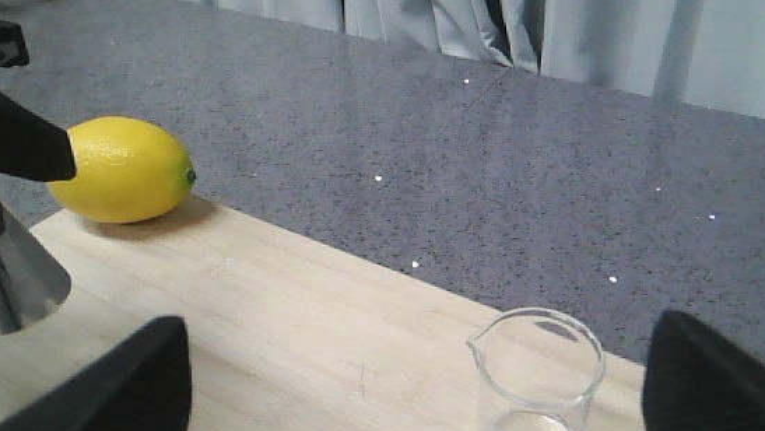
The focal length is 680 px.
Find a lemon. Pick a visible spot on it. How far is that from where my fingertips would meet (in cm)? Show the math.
Where the fingertips would meet: pixel (433, 362), depth ≈ 11.7 cm
Lemon: pixel (136, 175), depth ≈ 39.6 cm
Forward = object depth - fingertip depth = 39.6 - 11.7 = 27.9 cm
Right of the fingertips ≈ -16.9 cm
Down from the fingertips ≈ -3.2 cm
Straight-line distance = √(forward² + right² + down²) = √(27.9² + (-16.9)² + (-3.2)²) = 32.8 cm
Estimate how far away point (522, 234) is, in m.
0.45
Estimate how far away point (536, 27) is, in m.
0.65
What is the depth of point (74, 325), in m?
0.36
